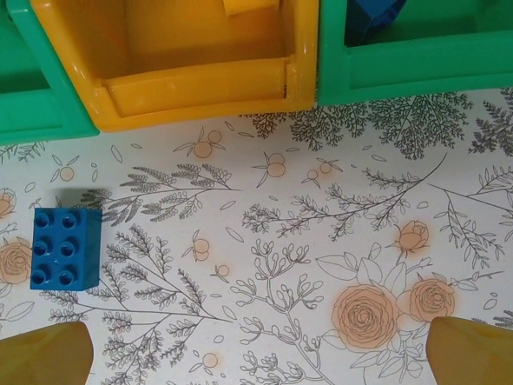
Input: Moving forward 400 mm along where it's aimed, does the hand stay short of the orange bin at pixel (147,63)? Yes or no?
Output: No.
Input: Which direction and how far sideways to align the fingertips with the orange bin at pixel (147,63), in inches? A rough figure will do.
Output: Approximately 3 in left.
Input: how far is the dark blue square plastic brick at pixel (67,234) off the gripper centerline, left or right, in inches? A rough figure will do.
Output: My estimate is 4 in left.
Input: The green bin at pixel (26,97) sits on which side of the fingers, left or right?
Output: Confirmed: left.
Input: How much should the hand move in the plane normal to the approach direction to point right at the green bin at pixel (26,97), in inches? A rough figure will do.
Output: It's 5 in left and 2 in up in the gripper's frame.
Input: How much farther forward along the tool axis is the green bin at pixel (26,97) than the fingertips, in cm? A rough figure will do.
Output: 11 cm ahead.
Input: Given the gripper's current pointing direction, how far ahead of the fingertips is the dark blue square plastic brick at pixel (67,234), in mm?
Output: 101 mm.
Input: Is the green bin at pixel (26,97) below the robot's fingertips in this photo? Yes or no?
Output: No.
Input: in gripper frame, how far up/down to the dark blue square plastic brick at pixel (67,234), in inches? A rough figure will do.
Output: Shift 1 in down.
